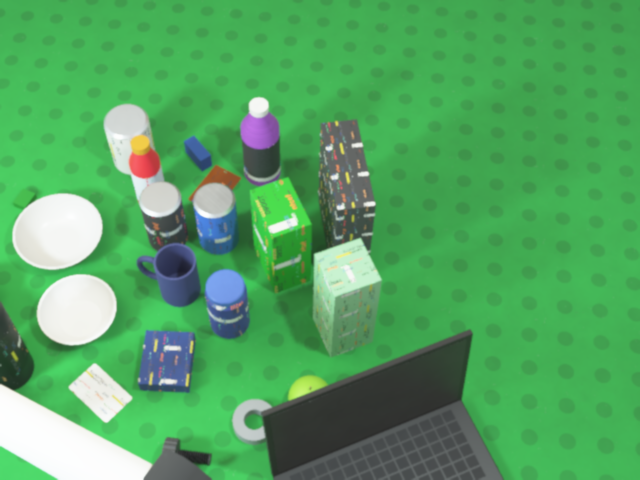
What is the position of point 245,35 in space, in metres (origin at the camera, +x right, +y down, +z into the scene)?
(-0.143, -0.392, 1.873)

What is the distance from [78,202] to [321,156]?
16.57 inches

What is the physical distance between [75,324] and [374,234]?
0.510m

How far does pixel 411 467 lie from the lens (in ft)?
4.678

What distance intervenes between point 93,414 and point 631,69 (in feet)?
3.811

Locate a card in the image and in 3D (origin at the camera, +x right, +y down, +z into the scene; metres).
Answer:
(100, 393), at (-0.335, 0.234, 1.489)

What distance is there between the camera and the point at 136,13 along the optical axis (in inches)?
74.71

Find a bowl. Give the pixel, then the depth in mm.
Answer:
(57, 231), 1633 mm

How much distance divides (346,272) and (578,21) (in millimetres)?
854

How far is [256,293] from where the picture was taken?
5.196 feet

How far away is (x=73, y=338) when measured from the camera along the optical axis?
1528 millimetres

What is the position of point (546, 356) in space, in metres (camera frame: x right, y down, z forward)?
(0.356, 0.183, 1.535)

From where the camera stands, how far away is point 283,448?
1358mm

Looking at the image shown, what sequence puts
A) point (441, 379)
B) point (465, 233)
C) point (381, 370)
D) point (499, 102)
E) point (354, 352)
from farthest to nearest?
point (499, 102), point (465, 233), point (354, 352), point (441, 379), point (381, 370)

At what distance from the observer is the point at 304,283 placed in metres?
1.595

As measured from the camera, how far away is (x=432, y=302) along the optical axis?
5.187ft

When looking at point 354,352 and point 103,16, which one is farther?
point 103,16

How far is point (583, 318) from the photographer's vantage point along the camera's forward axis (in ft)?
5.153

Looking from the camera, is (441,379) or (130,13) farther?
(130,13)
